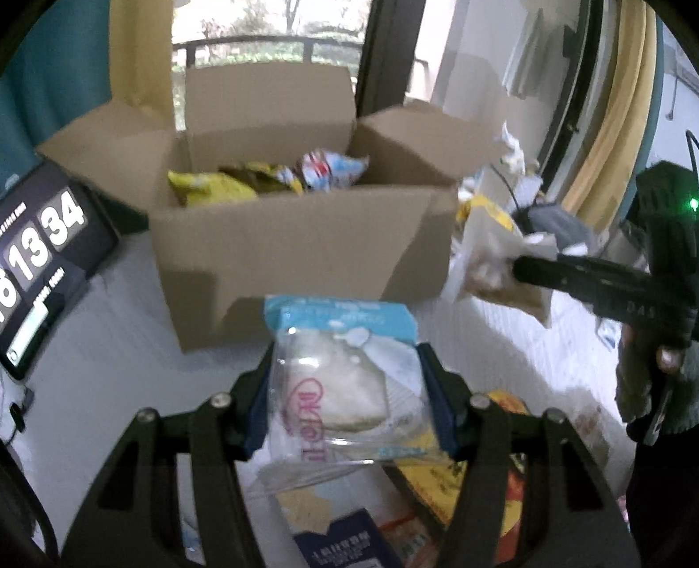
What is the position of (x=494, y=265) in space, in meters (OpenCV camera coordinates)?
(0.102, -0.013, 0.172)

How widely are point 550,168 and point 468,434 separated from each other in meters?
1.135

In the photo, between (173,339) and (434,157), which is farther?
(434,157)

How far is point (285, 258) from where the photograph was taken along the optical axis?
7.19 inches

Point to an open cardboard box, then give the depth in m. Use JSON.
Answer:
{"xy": [296, 243], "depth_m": 0.182}

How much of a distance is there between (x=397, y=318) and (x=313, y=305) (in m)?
0.037

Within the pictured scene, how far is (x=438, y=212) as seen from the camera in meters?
0.230

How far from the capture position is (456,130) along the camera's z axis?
293mm

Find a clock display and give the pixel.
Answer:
(36, 255)

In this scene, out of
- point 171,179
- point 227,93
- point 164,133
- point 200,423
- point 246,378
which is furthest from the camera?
point 227,93

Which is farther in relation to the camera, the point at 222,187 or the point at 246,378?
the point at 222,187

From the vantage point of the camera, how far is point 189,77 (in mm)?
248

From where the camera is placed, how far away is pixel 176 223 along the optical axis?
139 millimetres

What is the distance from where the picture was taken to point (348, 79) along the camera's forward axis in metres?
0.347

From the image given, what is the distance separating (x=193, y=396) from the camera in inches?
7.25

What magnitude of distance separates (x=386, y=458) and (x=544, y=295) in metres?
0.160

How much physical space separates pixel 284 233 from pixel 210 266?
55mm

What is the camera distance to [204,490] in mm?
41

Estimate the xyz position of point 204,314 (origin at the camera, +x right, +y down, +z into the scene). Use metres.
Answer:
(-0.103, 0.022, 0.172)
